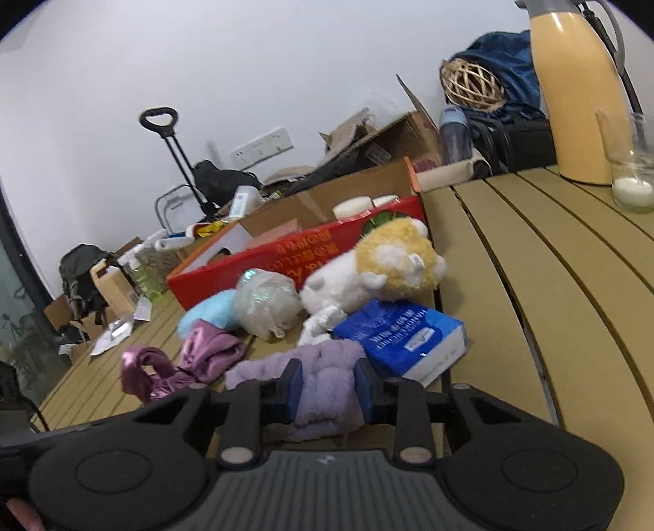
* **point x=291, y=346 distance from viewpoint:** 10.1 inches
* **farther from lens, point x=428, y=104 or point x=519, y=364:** Point x=428, y=104
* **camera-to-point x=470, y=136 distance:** 21.0 inches
